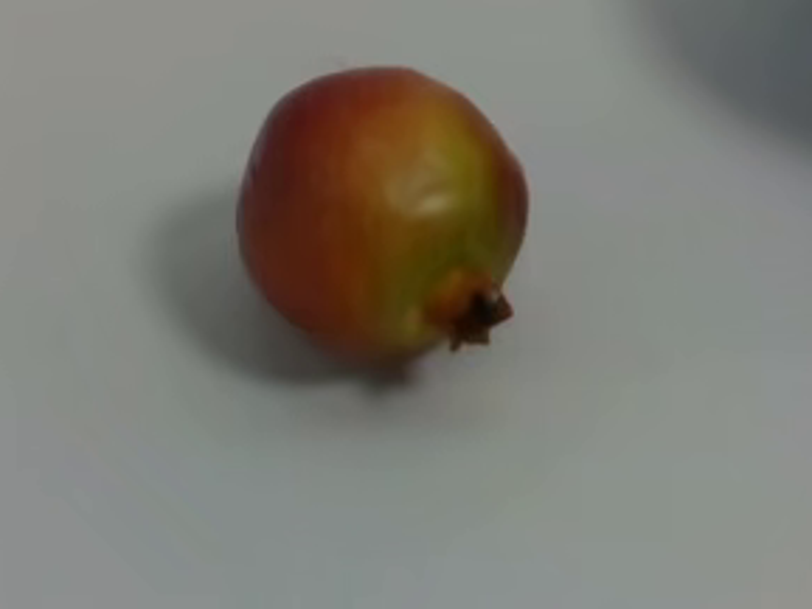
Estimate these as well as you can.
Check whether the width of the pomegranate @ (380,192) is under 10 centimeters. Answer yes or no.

Yes.

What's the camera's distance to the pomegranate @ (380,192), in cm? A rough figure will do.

Approximately 36 centimeters.

